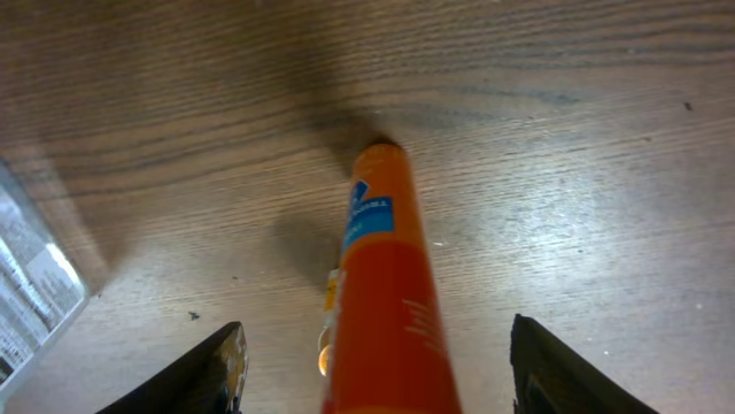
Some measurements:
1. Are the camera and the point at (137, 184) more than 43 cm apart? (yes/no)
no
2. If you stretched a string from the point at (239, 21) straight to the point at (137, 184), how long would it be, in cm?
approx 9.3 cm
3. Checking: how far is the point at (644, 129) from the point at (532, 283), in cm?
About 9.0 cm.
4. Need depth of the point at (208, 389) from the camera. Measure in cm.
Approximately 7.5 cm.
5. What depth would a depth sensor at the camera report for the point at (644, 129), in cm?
15.7 cm or so.
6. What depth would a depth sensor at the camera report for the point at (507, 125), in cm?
Depth: 15.8 cm.
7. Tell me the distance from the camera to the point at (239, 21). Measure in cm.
The point at (239, 21) sits about 14.1 cm away.
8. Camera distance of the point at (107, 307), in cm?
Somewhere near 21.8 cm.
